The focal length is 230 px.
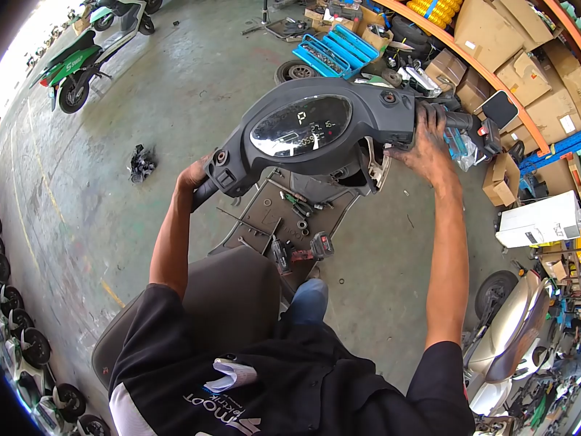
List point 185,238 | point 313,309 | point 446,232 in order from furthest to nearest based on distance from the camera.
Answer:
point 313,309
point 185,238
point 446,232

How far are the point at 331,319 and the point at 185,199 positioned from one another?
1301 mm

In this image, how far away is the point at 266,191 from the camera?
1.082 m

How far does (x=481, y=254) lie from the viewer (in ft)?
5.402

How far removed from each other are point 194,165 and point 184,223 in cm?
13.0

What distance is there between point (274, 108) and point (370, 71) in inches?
83.36

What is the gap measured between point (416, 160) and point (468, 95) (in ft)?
8.769

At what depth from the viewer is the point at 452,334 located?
0.834 ft

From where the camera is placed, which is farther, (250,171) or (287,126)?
(250,171)

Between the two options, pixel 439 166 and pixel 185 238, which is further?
pixel 185 238

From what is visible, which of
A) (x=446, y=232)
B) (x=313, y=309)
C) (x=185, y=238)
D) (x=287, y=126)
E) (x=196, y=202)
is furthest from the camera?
(x=313, y=309)

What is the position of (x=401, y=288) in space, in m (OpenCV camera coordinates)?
(0.829, 0.539, 1.487)

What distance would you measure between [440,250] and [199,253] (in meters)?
1.508

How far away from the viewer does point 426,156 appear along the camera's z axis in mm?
318

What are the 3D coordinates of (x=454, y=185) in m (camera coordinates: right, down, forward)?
(0.269, -0.054, 0.294)

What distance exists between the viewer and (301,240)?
3.358ft

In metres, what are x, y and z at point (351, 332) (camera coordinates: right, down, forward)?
(0.422, 0.818, 1.401)

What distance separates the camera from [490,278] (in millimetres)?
1483

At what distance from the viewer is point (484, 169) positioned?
1.799 meters

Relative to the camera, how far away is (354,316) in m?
1.419

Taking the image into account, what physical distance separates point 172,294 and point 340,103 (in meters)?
0.456

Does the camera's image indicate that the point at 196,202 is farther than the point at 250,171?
Yes

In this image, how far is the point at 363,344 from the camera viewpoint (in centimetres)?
137.9
